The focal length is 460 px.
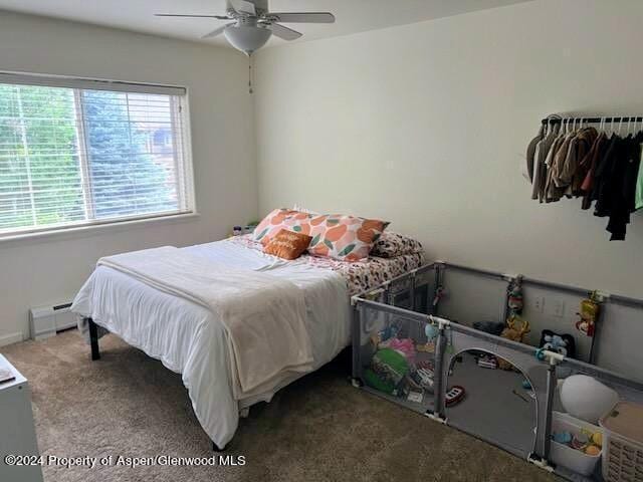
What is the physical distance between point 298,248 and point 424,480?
5.87 ft

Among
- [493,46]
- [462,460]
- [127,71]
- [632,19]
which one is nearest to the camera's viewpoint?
[462,460]

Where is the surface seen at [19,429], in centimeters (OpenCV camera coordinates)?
(-105, 65, 159)

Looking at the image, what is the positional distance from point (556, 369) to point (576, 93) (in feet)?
5.89

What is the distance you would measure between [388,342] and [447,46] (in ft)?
7.22

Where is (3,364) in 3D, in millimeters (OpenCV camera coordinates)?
(-1189, 460, 1715)

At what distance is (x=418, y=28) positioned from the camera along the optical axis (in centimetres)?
349

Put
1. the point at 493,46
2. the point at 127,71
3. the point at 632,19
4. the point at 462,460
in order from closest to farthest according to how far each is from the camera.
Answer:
the point at 462,460
the point at 632,19
the point at 493,46
the point at 127,71

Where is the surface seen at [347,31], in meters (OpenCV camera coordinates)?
(0.21, -1.73, 3.79)

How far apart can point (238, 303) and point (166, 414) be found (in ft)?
2.73

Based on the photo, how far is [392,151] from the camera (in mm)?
3814

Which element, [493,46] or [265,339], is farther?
[493,46]

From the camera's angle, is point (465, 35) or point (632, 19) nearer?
point (632, 19)

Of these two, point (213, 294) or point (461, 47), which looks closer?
point (213, 294)

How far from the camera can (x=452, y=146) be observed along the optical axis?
3471 millimetres

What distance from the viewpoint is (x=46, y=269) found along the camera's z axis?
3594mm

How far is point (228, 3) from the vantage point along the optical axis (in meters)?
2.36

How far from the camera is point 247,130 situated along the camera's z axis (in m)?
4.78

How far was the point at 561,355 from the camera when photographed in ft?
6.70

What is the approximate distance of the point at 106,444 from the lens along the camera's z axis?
2309 mm

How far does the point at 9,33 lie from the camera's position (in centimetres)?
318

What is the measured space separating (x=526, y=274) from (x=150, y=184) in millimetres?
3259

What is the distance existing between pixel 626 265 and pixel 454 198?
120 cm
